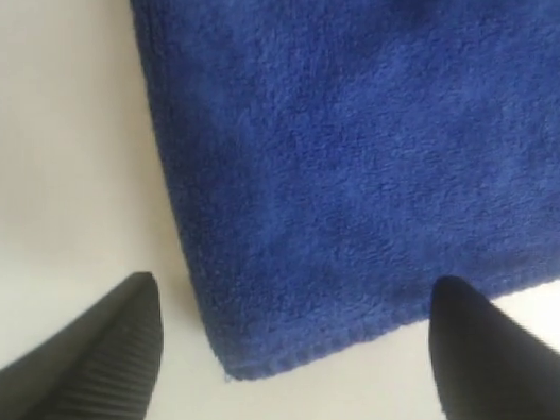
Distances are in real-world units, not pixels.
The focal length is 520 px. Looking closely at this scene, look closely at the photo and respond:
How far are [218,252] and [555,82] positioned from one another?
105 millimetres

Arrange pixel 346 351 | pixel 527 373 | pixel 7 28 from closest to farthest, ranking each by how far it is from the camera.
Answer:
1. pixel 527 373
2. pixel 7 28
3. pixel 346 351

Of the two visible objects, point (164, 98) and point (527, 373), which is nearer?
point (527, 373)

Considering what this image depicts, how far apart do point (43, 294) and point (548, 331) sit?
0.159 metres

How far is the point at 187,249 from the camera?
135 mm

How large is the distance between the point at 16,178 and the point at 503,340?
11.6 cm

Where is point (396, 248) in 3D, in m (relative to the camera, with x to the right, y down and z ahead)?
(0.033, 0.011, 0.148)

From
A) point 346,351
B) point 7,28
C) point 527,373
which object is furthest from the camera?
point 346,351

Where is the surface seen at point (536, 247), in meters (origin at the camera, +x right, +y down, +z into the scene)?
(0.078, 0.011, 0.160)

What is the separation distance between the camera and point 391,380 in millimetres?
172

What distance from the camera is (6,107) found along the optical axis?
129mm

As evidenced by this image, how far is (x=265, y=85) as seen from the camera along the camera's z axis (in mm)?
130

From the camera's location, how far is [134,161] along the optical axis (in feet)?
0.452

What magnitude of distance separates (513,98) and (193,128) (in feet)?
0.294

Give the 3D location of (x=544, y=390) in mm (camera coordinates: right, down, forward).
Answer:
(37, 25, 75)

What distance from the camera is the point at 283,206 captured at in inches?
5.40

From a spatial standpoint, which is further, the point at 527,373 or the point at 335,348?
the point at 335,348

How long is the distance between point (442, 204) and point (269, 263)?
54 millimetres

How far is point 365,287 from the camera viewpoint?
0.146m

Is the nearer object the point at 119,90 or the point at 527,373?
the point at 527,373

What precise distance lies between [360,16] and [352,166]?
0.128ft

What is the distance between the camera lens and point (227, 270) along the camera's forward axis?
0.133 metres

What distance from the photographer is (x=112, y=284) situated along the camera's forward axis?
5.75 inches
